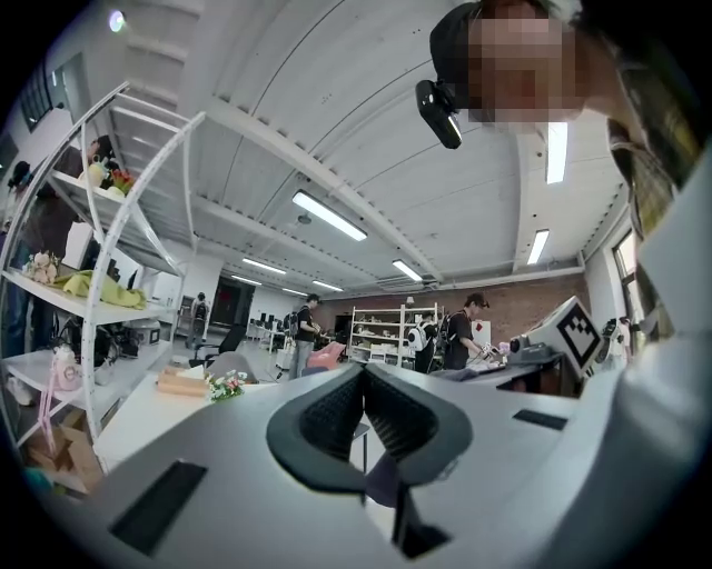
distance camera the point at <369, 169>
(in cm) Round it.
That's 174 centimetres.

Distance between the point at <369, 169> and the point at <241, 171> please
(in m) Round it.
Looks like 1.71 metres.

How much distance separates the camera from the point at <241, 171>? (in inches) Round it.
About 69 inches.

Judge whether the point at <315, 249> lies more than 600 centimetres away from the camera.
no

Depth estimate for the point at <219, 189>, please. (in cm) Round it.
The point at <219, 189> sits about 201 centimetres away.

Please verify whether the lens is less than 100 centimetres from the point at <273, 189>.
no

